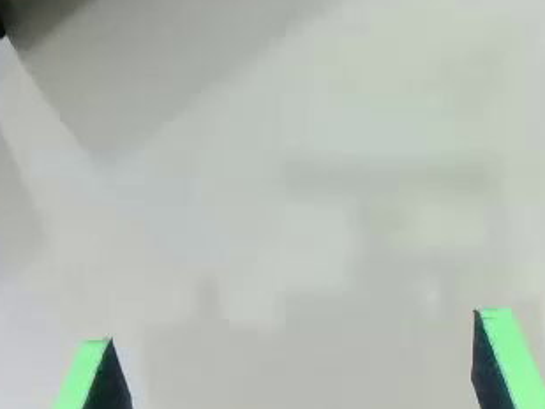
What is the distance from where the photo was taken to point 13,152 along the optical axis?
0.272 m

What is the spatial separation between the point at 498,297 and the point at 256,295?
3.70 inches

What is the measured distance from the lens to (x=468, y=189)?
0.236 m

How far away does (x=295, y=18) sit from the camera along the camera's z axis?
0.820 feet

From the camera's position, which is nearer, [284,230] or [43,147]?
[284,230]

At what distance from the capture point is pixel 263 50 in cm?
25.2

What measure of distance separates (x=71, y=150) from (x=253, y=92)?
0.084 metres

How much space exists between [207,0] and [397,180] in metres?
0.108

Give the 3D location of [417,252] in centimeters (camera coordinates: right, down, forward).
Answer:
(5.5, 1.9, 23.9)

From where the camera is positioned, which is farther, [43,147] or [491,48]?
[43,147]

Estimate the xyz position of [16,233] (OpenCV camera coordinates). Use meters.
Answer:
(-0.114, 0.014, 0.271)

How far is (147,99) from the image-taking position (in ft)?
0.855

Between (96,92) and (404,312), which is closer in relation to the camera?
(404,312)

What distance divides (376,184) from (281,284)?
0.176 ft

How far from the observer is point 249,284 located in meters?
0.251

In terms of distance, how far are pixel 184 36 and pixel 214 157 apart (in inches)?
2.10

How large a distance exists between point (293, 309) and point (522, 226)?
9.4 cm

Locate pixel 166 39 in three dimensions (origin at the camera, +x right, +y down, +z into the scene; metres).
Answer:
(-0.045, -0.069, 0.260)

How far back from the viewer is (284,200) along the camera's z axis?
0.249 metres

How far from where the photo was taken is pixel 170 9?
0.260 m

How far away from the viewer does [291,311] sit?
247mm
